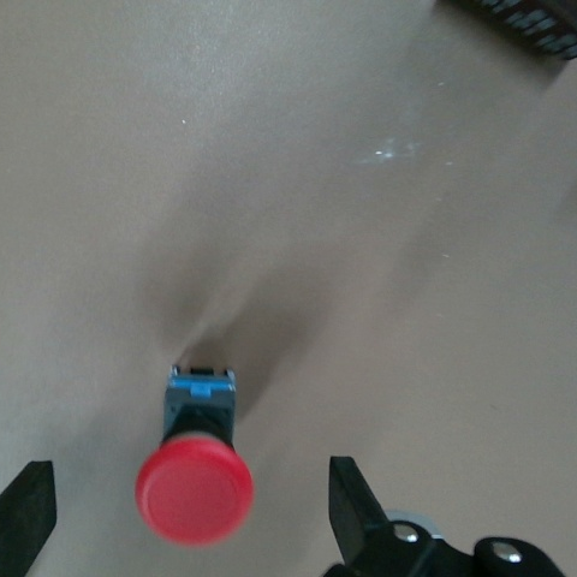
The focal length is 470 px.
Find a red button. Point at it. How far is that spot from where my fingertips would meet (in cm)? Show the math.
Where the fingertips would meet: at (194, 469), depth ~ 16.4 cm
Red button: at (194, 489), depth ~ 15.0 cm
Forward = object depth - fingertip depth = 15.0 - 16.4 = -1.4 cm
Right of the fingertips ~ 0.1 cm
Down from the fingertips ~ 0.1 cm
Straight-line distance = sqrt(forward**2 + right**2 + down**2) = sqrt((-1.4)**2 + 0.1**2 + 0.1**2) = 1.4 cm
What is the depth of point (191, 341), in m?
0.217
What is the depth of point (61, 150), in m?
0.200
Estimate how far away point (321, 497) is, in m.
0.235
